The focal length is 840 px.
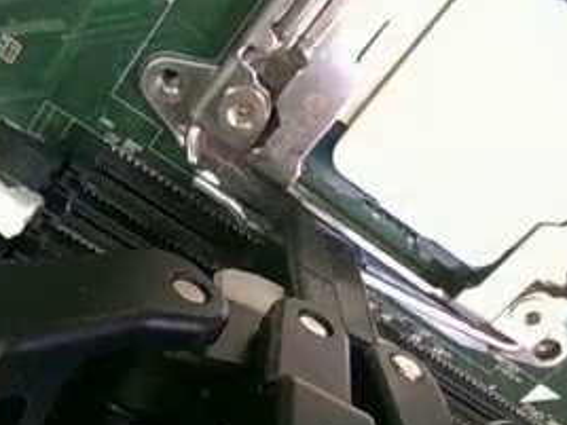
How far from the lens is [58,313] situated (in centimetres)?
9.3

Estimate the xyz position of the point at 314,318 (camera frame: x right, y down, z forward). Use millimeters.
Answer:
(4, 16, 124)

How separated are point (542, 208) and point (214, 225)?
6.1 centimetres

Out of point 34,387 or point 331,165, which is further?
point 331,165

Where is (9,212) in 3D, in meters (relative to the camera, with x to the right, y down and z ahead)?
(-0.046, 0.000, 0.141)

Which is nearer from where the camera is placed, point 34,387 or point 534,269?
point 34,387

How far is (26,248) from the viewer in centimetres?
15.0

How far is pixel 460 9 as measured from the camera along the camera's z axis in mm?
138

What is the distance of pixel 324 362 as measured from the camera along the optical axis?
11.1cm

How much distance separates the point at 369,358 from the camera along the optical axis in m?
0.125

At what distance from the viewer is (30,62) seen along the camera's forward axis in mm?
148

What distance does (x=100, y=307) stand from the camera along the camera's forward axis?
3.89 inches

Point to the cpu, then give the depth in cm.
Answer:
[502,104], 14.5 cm

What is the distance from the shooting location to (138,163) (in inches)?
6.18

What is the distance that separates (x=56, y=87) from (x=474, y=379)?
0.105 metres

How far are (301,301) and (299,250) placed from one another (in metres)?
0.023

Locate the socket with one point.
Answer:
[231,108]

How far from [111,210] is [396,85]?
0.057 metres

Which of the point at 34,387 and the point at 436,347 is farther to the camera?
the point at 436,347
